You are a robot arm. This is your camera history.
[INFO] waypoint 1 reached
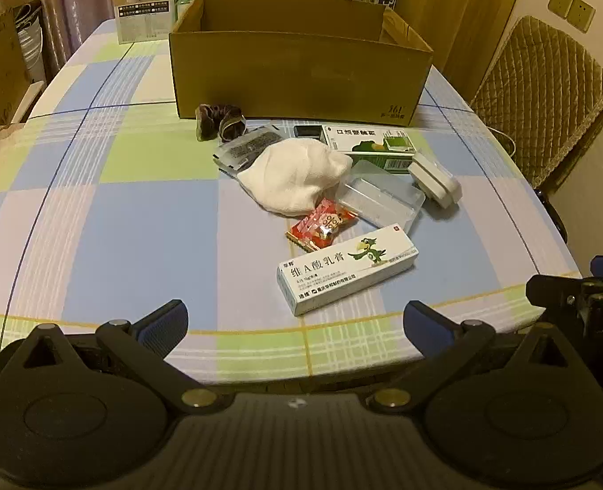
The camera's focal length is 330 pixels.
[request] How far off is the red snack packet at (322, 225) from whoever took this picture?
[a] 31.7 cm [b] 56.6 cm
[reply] a
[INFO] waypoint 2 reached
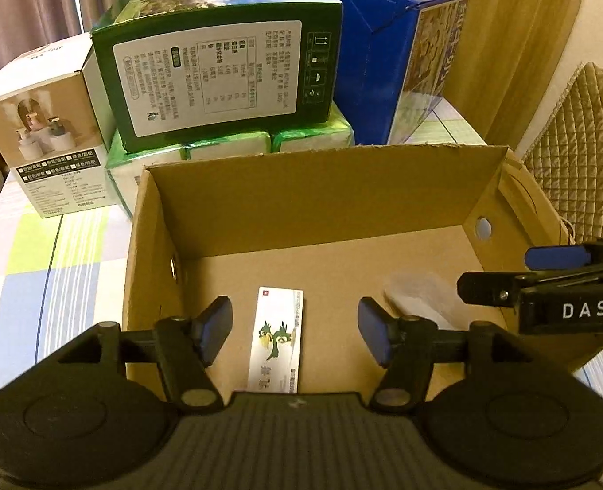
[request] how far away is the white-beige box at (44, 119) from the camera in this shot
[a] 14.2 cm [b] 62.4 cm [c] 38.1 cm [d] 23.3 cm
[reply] d
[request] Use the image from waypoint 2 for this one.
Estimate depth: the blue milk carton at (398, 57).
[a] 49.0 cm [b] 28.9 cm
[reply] b
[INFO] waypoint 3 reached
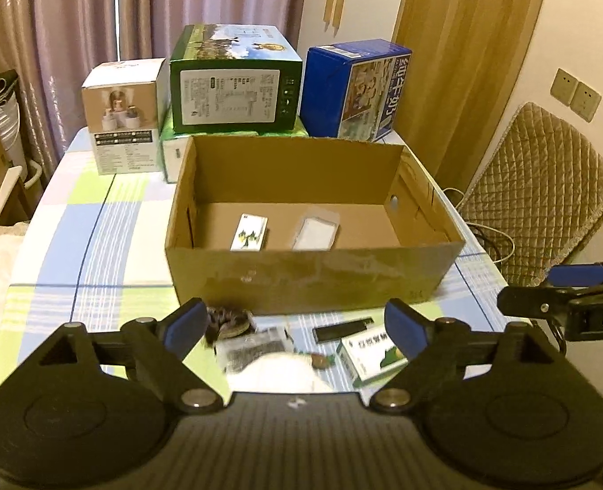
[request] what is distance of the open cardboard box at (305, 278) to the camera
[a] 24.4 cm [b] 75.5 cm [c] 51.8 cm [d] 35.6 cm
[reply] d
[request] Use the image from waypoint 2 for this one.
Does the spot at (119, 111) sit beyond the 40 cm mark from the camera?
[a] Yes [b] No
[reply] b
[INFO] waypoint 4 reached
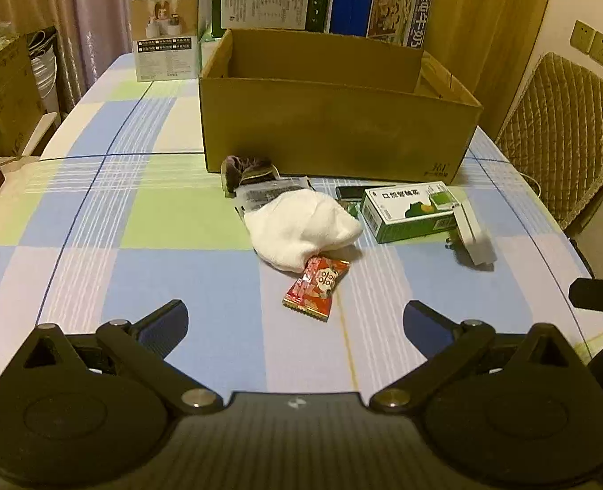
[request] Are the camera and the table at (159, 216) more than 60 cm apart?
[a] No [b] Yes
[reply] a
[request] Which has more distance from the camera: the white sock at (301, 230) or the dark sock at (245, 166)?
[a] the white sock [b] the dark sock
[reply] b
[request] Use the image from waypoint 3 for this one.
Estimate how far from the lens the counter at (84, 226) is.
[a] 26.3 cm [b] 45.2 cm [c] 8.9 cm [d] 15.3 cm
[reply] b
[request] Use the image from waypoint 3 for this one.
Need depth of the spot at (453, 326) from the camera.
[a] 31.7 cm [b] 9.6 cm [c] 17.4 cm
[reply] b
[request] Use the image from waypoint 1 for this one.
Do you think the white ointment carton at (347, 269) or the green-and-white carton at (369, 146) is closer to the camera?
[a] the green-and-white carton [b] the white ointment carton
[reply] b
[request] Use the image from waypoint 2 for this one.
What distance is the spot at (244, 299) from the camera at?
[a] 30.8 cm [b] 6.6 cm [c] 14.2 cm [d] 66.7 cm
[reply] a
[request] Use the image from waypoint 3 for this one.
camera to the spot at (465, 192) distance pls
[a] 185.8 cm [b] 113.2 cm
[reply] b
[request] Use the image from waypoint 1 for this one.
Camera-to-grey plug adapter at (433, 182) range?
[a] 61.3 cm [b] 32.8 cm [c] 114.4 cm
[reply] b
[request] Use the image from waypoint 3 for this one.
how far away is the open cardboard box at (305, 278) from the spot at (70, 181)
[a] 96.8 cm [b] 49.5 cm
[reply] b
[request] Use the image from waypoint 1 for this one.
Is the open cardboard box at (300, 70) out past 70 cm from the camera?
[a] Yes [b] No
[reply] b
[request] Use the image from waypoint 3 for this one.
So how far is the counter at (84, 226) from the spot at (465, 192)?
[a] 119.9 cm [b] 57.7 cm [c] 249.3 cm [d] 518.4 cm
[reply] a
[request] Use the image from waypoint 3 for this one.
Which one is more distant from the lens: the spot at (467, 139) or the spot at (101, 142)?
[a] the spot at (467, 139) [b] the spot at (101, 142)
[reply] a
